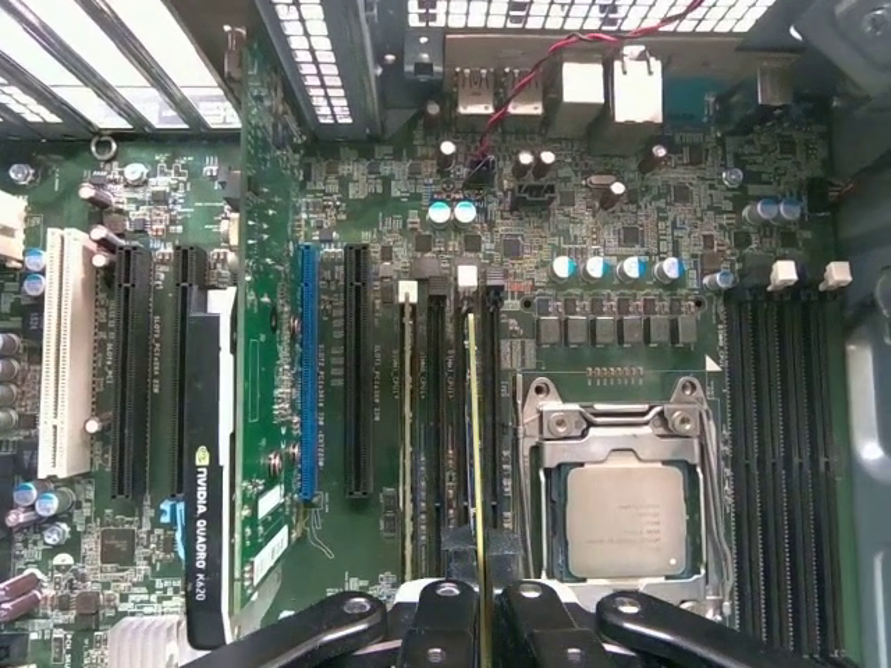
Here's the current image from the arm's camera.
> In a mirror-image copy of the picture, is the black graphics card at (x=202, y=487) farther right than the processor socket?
Yes
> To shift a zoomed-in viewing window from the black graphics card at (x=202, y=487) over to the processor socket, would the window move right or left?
Right
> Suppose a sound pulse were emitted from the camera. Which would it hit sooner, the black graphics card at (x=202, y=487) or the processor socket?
The black graphics card
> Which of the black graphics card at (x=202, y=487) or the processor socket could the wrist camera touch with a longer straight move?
The processor socket
